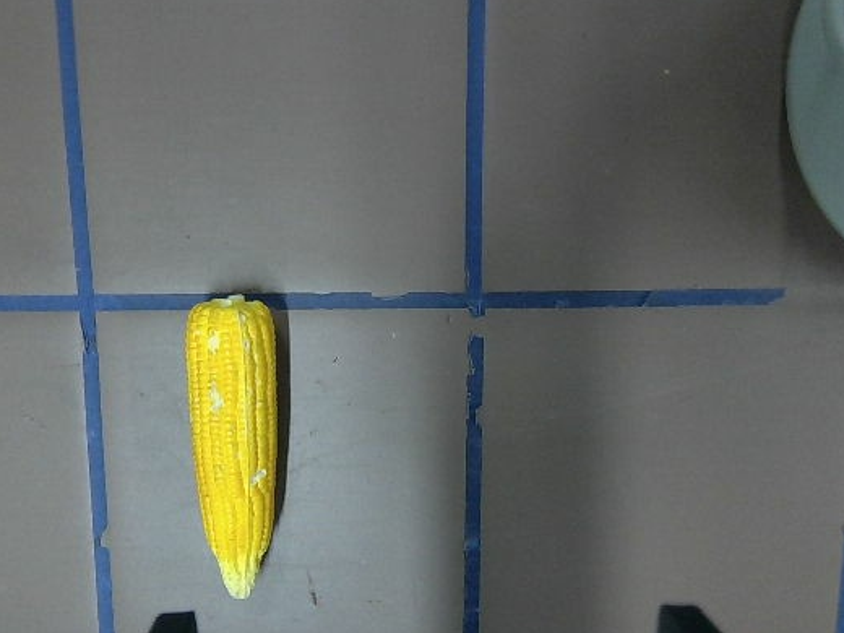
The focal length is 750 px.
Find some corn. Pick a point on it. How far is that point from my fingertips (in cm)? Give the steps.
Where the fingertips would meet: at (421, 626), depth ≈ 16.0 cm
Corn: at (231, 333), depth ≈ 41.8 cm
Forward = object depth − fingertip depth = 41.8 − 16.0 = 25.8 cm
Right of the fingertips ≈ -8.7 cm
Down from the fingertips ≈ -6.9 cm
Straight-line distance = √(forward² + right² + down²) = √(25.8² + (-8.7)² + (-6.9)²) = 28.1 cm
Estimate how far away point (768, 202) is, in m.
0.442
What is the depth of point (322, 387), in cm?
47.0
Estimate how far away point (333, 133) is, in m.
0.444
